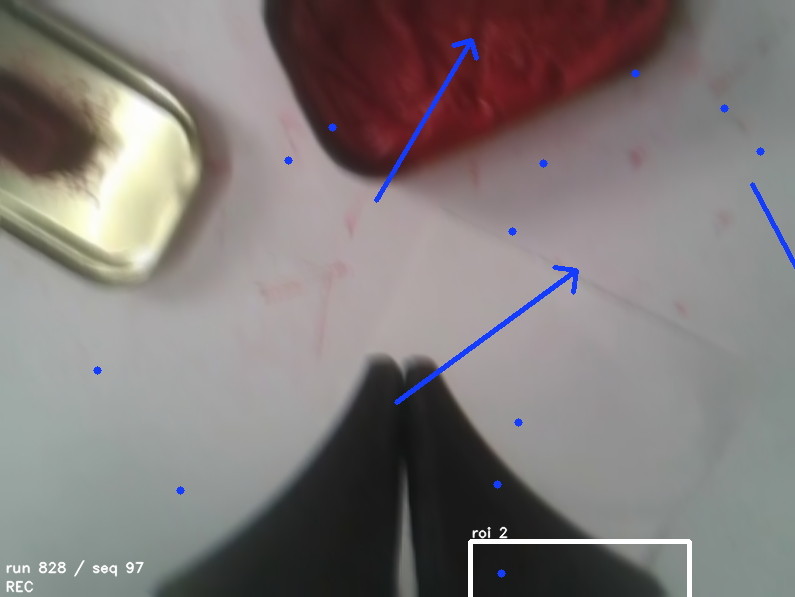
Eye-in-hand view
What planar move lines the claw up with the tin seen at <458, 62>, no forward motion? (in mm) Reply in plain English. For a straight-on approach to the tin seen at <458, 62>, shift the end effector 22mm right and 68mm up.
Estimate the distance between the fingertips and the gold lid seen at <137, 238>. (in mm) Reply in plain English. From the end effector fingertips to the gold lid seen at <137, 238> it is 175mm.
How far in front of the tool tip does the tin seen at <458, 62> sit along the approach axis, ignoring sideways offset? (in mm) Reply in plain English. Counting only the direction the gripper points, the tin seen at <458, 62> is ahead of the jaw tips by 132mm.
